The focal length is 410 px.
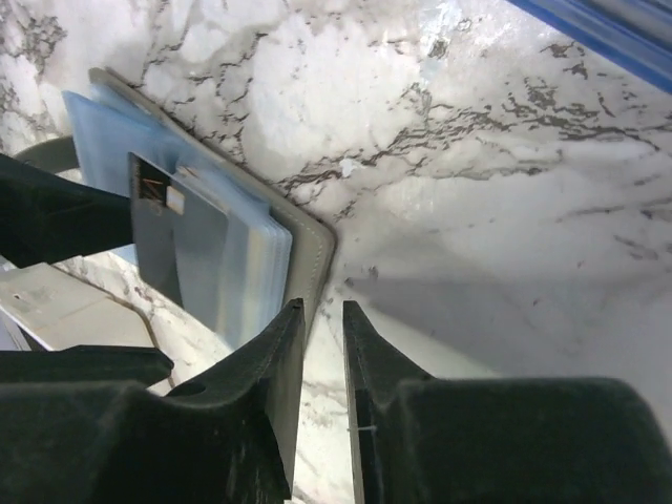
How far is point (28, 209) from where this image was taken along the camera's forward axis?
175 millimetres

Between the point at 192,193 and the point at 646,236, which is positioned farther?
the point at 192,193

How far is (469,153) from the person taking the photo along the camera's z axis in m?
0.11

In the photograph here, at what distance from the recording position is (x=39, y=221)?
0.590 feet

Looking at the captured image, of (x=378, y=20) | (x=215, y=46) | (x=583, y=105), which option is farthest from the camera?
(x=215, y=46)

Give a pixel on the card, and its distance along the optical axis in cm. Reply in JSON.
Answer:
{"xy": [169, 246], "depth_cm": 19.5}

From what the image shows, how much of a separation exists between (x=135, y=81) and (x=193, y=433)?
191mm

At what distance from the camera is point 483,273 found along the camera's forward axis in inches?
4.69

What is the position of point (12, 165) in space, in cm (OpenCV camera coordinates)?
(-13.4, -3.7, 16.7)

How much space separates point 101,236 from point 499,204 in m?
0.18

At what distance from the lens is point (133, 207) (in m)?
0.19

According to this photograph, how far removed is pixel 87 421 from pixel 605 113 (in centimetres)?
10.2

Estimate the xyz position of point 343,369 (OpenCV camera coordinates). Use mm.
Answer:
(2, 50, 182)

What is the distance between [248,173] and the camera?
0.17 metres

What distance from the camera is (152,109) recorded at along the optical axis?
191 millimetres

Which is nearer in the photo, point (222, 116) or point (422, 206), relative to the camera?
point (422, 206)

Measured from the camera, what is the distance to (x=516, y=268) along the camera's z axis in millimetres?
112

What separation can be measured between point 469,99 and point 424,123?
1.4cm
